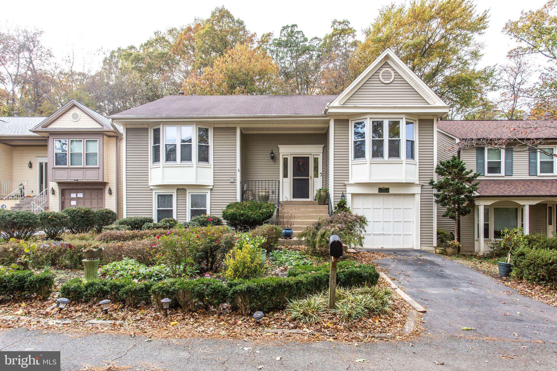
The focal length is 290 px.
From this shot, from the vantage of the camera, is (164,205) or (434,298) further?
(164,205)

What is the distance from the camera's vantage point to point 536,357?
11.6 feet

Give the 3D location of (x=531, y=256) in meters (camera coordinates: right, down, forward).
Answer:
(6.15, 1.74, 7.04)

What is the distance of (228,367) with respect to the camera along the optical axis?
3.16 m

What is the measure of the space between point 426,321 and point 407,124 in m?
8.32

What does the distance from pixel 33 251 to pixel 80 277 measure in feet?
3.38

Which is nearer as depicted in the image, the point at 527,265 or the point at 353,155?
the point at 527,265

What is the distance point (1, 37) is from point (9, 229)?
24.5m

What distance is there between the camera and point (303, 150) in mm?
13250

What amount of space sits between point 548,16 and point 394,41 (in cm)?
1179

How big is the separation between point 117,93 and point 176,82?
5.37 metres

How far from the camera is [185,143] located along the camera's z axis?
11.7m

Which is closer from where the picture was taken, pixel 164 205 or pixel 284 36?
pixel 164 205

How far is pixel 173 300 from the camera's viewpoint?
446 cm

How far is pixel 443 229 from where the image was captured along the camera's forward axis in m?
14.6

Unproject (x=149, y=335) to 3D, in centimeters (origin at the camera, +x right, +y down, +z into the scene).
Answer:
(-170, 199, 383)

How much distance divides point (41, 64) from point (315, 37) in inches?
978

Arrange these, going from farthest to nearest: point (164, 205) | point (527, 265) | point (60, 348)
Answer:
point (164, 205) > point (527, 265) > point (60, 348)

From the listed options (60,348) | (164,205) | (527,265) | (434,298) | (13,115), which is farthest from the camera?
(13,115)

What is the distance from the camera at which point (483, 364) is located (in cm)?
336

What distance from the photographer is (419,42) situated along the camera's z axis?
21.4m

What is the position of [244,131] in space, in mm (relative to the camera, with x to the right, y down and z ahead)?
(-1561, -2451, 13227)

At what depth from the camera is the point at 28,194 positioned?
15.2 meters
